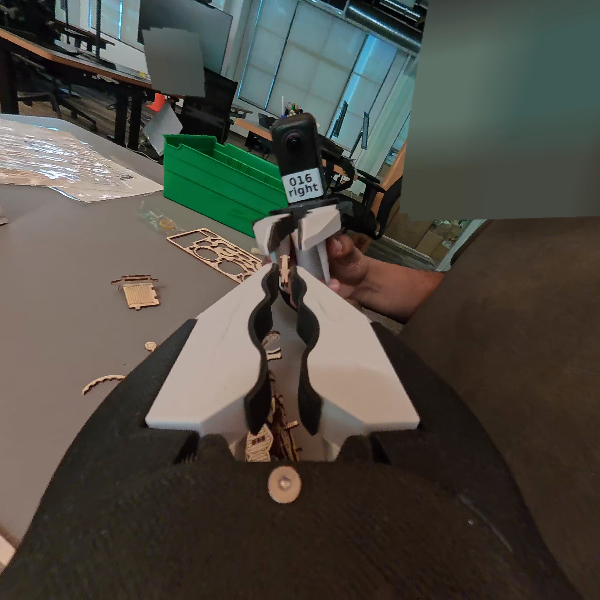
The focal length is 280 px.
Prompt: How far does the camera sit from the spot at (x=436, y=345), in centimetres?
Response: About 27.3 cm.

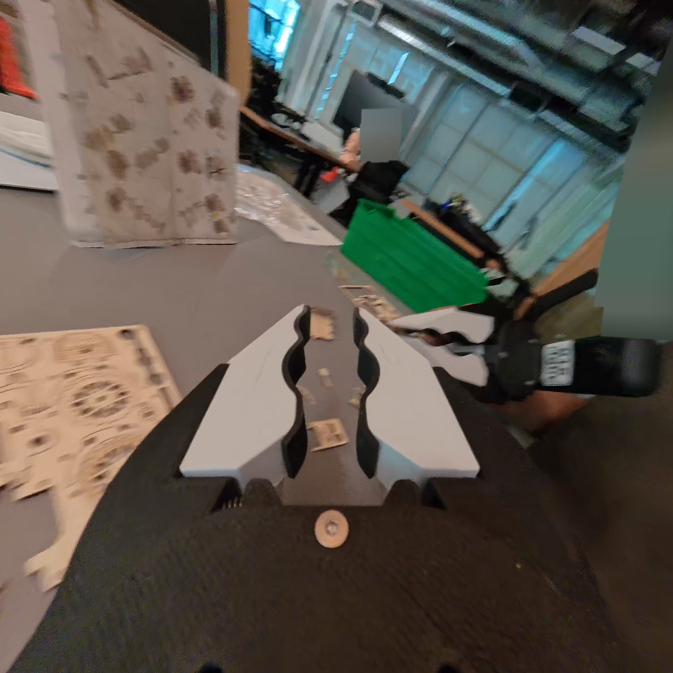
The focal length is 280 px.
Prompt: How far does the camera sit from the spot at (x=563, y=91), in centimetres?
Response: About 382.4 cm.

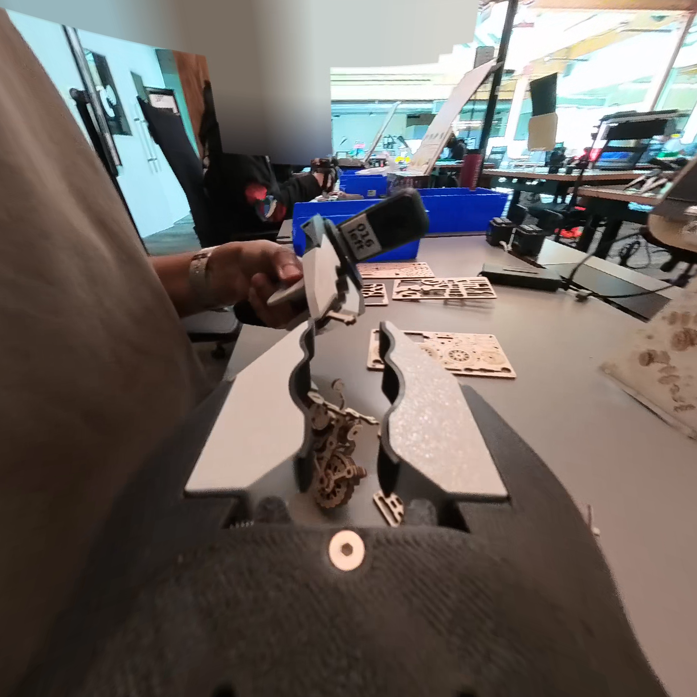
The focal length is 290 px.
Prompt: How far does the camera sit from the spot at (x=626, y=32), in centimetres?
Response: About 452.5 cm.

